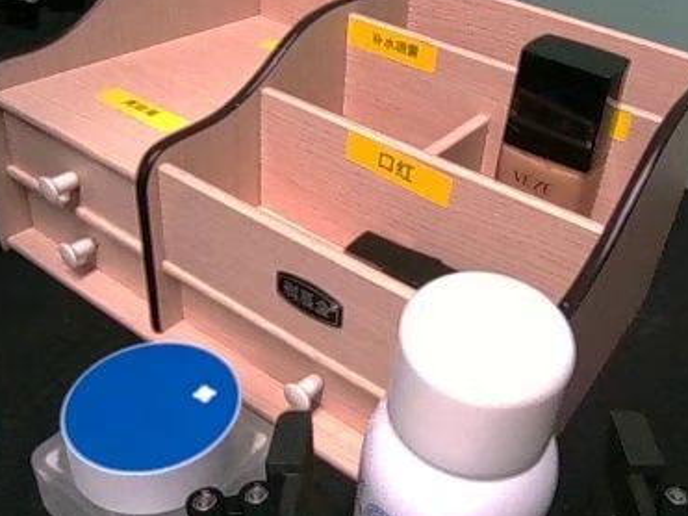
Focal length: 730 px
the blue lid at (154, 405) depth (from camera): 22.6 centimetres.
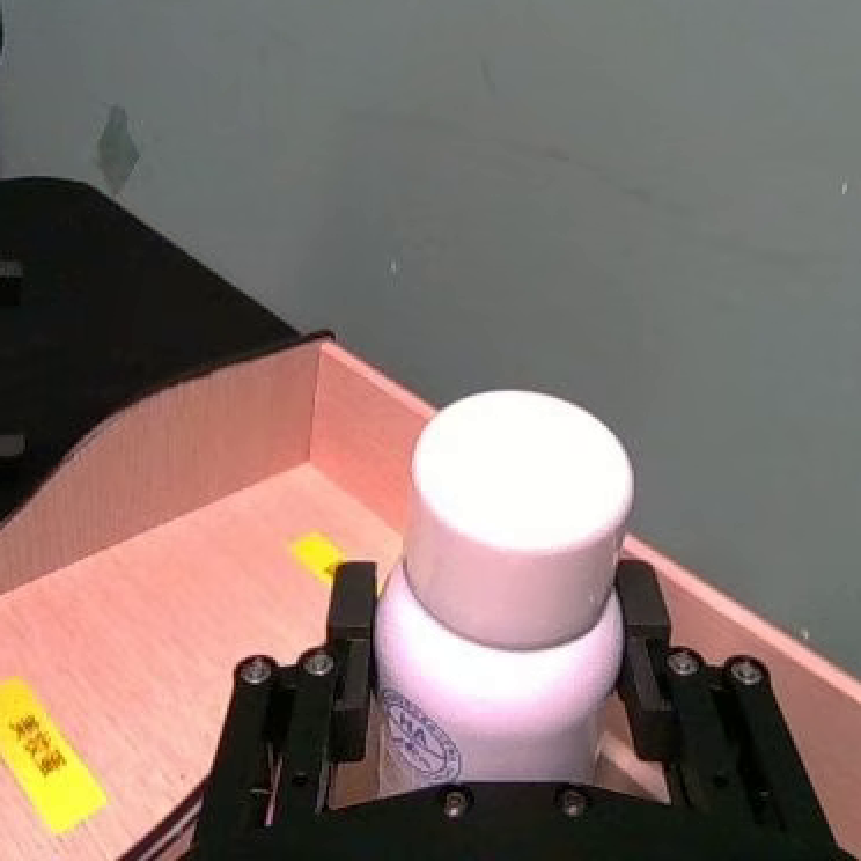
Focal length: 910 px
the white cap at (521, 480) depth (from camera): 13.3 centimetres.
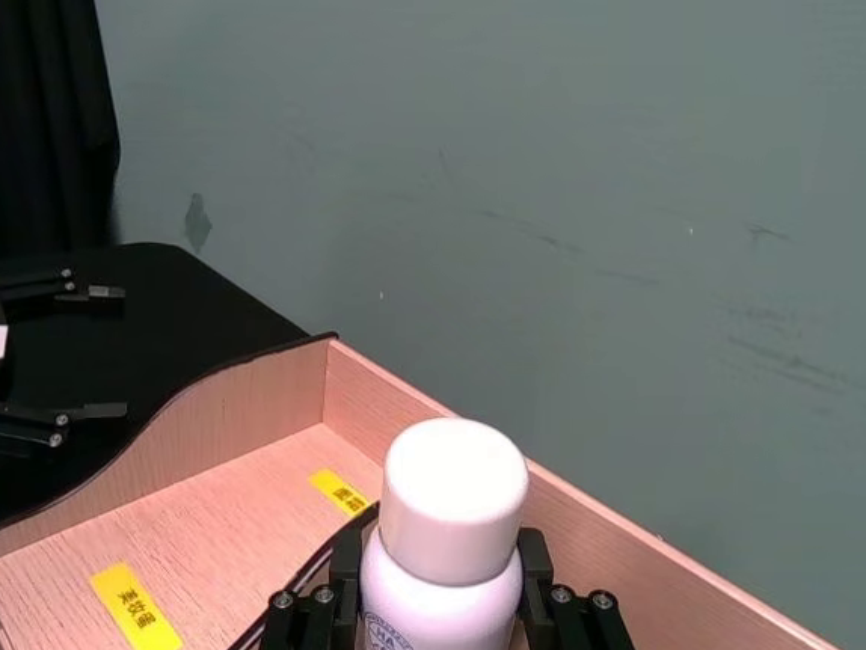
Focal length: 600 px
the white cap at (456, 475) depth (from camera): 13.3 centimetres.
